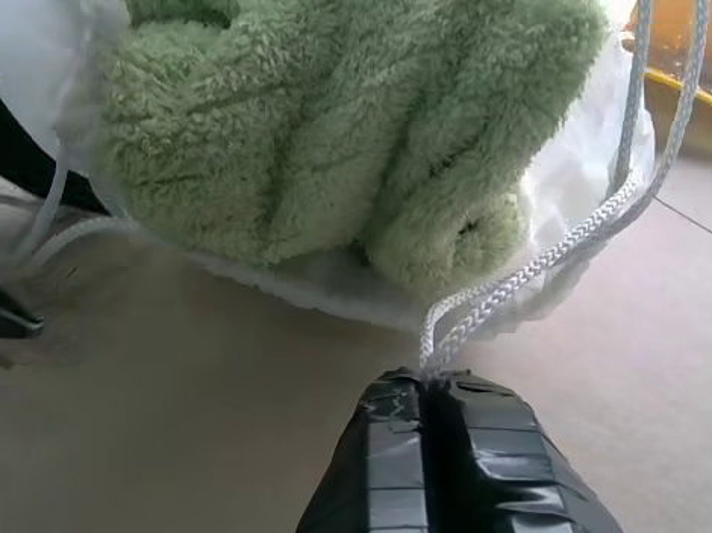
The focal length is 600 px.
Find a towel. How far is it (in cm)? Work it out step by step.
Pixel: (291, 115)
Endpoints: (103, 136), (549, 136)
Span in pixels = 549 - 103 = 446 px
Physical span ≈ 7.6 cm
Distance from the camera = focal length × physical span / span in pixels = 600 × 7.6 / 446 = 10.2 cm
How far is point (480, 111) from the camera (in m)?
0.096
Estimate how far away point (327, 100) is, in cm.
10.3
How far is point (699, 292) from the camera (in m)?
0.221
